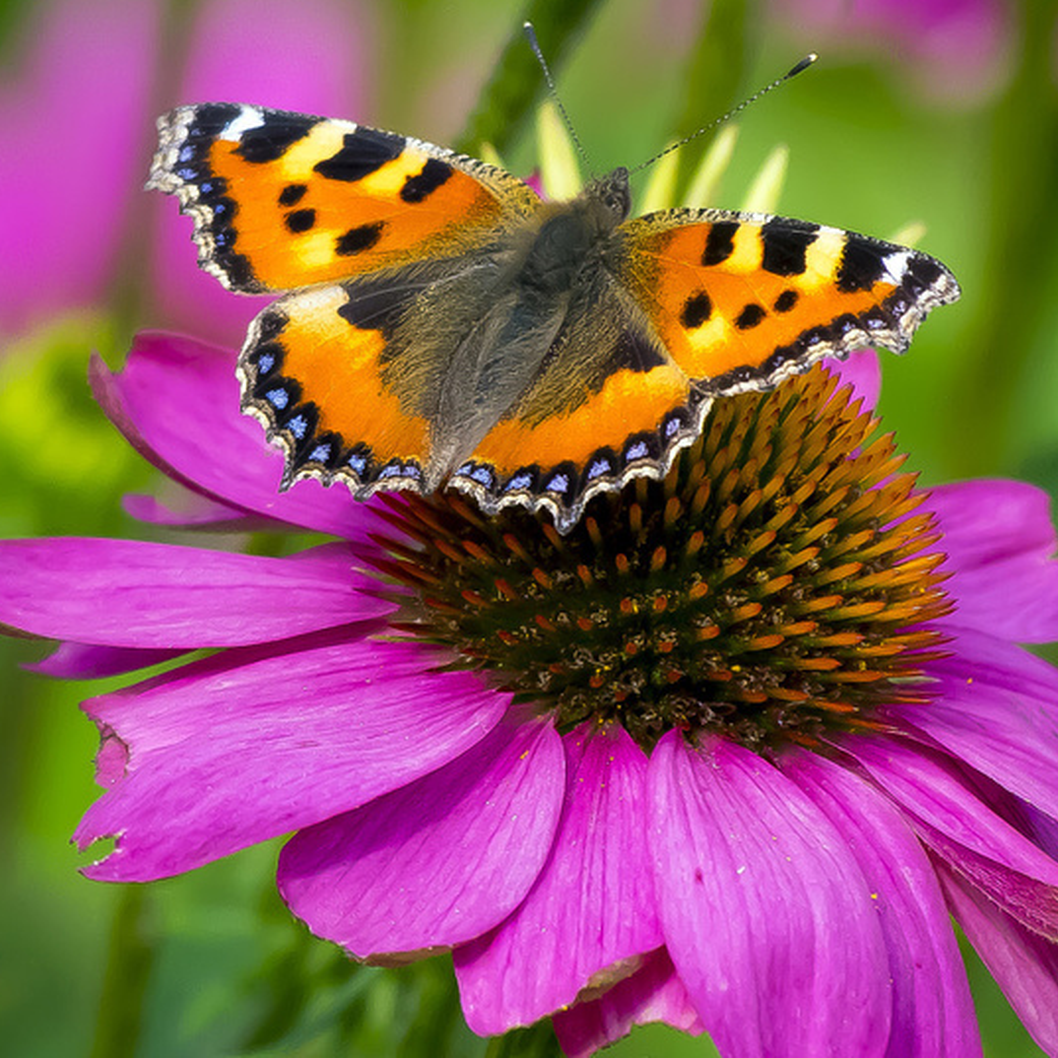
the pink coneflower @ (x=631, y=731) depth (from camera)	22.1cm
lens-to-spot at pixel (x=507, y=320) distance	24.1cm
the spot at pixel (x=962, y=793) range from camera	21.4cm
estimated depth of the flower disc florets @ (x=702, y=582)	22.6cm
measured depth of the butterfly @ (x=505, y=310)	24.2cm
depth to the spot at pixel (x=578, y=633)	22.5cm
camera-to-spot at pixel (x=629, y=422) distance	22.0cm
